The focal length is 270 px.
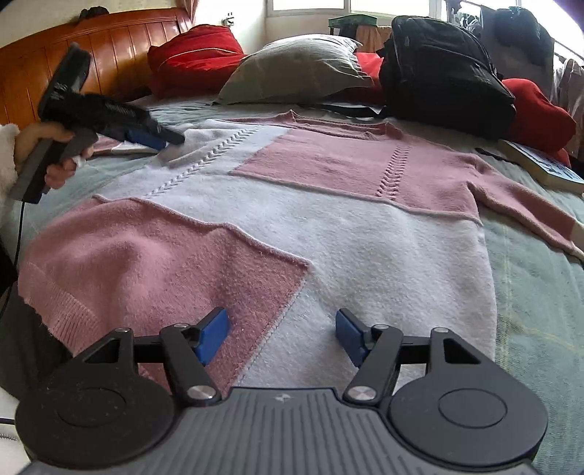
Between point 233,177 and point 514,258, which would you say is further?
point 233,177

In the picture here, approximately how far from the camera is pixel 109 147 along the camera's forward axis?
0.43m

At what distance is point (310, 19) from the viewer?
5.997ft

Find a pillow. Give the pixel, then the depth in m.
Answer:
(292, 69), 0.629 m

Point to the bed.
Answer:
[540, 292]

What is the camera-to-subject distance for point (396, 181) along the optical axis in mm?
273

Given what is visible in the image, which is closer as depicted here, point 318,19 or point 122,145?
point 122,145

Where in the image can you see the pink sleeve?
(518, 205)

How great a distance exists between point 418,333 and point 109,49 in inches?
63.51

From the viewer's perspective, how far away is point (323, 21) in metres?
1.79

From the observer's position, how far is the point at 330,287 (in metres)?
0.17

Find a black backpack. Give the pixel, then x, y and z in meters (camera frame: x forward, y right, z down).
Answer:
(445, 69), at (0.414, 0.355, -0.394)

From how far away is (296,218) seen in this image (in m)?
0.23

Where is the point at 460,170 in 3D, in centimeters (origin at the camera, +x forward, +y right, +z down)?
(30.1, 24.2, -11.0)

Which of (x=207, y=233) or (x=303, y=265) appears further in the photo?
(x=207, y=233)

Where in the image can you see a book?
[544,164]

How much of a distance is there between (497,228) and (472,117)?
429 millimetres

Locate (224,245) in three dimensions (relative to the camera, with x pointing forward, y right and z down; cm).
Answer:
(20.3, -4.5, -0.4)

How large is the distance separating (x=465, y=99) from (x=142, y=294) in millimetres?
671

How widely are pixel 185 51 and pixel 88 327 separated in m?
1.23

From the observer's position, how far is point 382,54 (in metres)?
0.54

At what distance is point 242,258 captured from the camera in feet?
0.63
